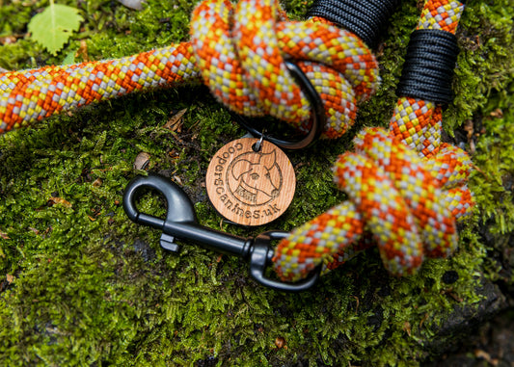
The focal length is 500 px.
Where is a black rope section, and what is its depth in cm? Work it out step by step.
Pixel: (429, 66)
Edge pixels: (422, 98), (437, 30)
Apparent size = √((437 - 422)² + (98 - 30)²) = 70 px
Actual size ≈ 2.4 cm
Depth = focal length · actual size / apparent size = 500 · 2.4 / 70 = 17.1 cm
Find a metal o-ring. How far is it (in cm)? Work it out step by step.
Pixel: (315, 114)
Edge pixels: (275, 144), (314, 88)
Apparent size = √((314 - 275)² + (144 - 88)²) = 68 px
Actual size ≈ 2.2 cm
Depth = focal length · actual size / apparent size = 500 · 2.2 / 68 = 16.2 cm
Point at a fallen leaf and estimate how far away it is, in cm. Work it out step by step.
Pixel: (54, 26)
Edge pixels: (35, 40), (77, 9)
Apparent size = √((77 - 35)² + (40 - 9)²) = 52 px
Actual size ≈ 2.1 cm
Depth = focal length · actual size / apparent size = 500 · 2.1 / 52 = 20.2 cm
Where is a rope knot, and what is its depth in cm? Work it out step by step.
Pixel: (386, 207)
Edge pixels: (276, 263), (469, 165)
Apparent size = √((469 - 276)² + (263 - 165)²) = 216 px
Actual size ≈ 6.5 cm
Depth = focal length · actual size / apparent size = 500 · 6.5 / 216 = 15.0 cm
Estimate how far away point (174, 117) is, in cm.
18.9
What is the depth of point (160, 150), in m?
0.186
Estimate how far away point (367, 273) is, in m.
0.182
